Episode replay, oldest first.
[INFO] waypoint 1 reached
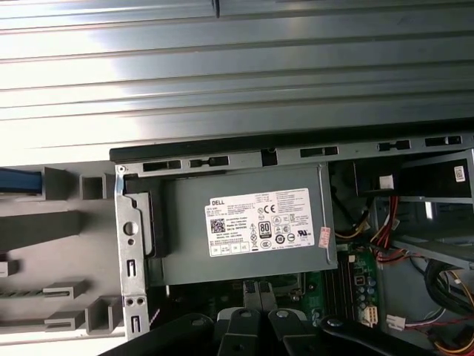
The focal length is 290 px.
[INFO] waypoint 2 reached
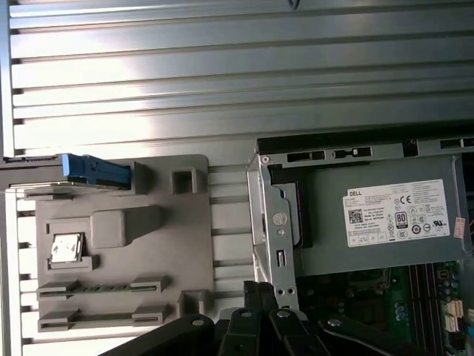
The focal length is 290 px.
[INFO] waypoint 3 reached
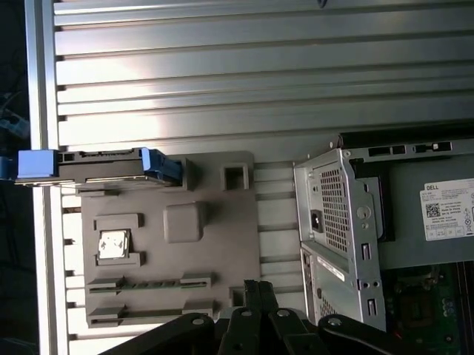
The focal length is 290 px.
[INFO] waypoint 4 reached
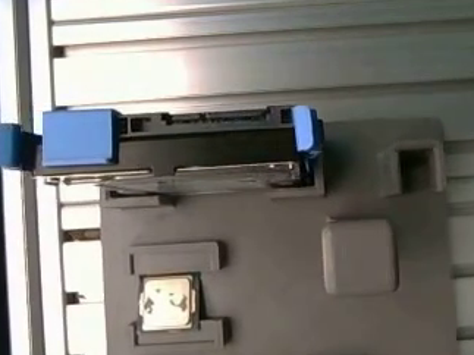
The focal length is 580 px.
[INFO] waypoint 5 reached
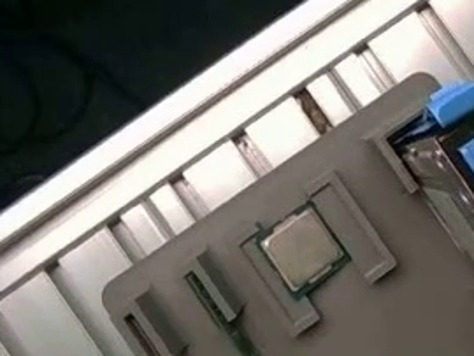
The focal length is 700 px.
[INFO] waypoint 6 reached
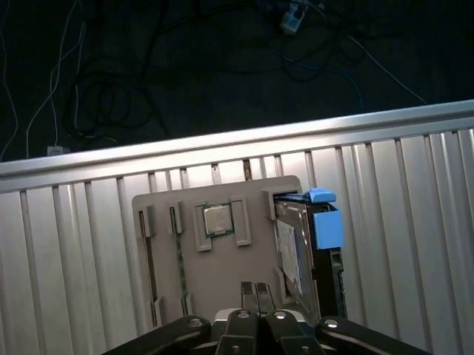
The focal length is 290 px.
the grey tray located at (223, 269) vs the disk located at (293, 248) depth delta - 9.0cm.
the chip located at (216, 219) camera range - 34.9cm.
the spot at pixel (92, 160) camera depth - 36.3cm.
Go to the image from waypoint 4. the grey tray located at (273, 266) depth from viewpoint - 36.2cm.
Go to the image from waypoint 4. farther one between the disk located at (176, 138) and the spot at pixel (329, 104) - The spot at pixel (329, 104).
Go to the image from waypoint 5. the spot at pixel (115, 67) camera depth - 121.5cm.
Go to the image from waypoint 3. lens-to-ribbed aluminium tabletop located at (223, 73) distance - 37.9cm.
